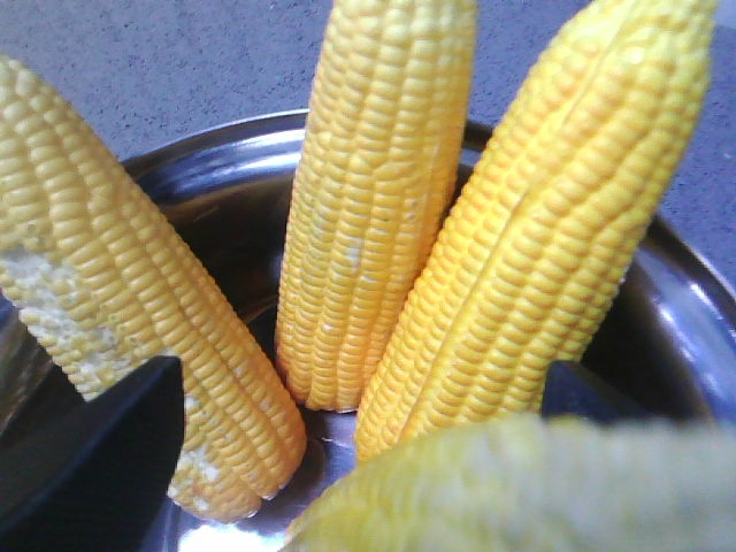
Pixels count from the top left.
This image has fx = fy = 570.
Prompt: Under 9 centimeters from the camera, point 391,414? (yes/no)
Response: no

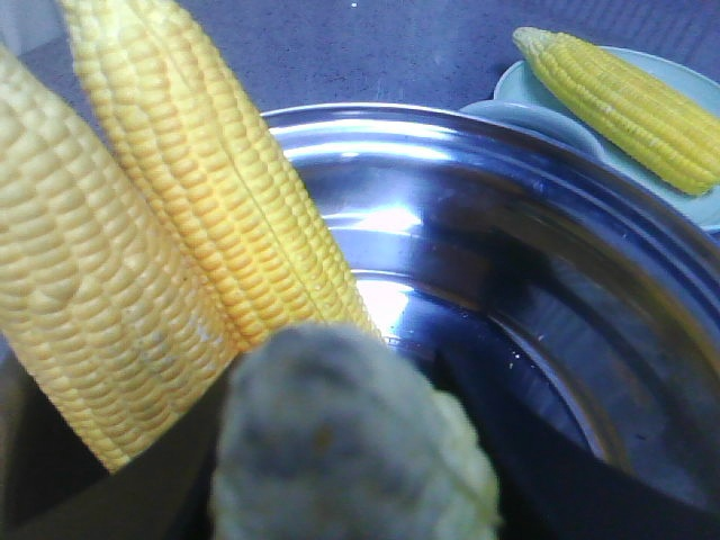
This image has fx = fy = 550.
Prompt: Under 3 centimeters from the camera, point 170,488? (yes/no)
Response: no

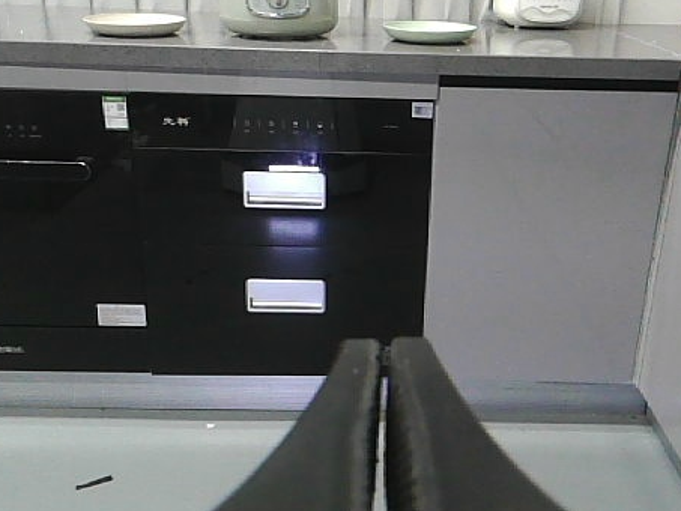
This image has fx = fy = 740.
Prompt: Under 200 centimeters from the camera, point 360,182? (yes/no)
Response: yes

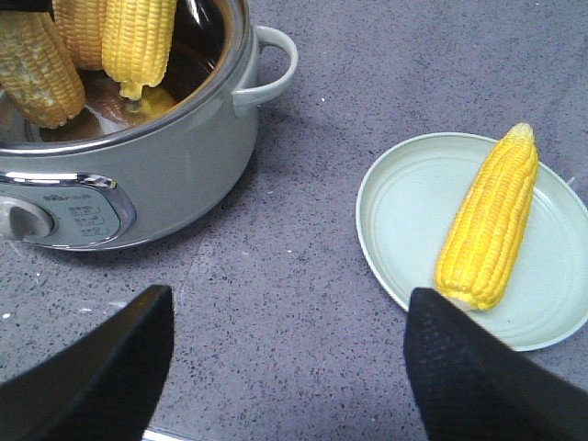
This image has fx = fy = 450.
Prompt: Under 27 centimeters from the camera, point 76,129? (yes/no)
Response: no

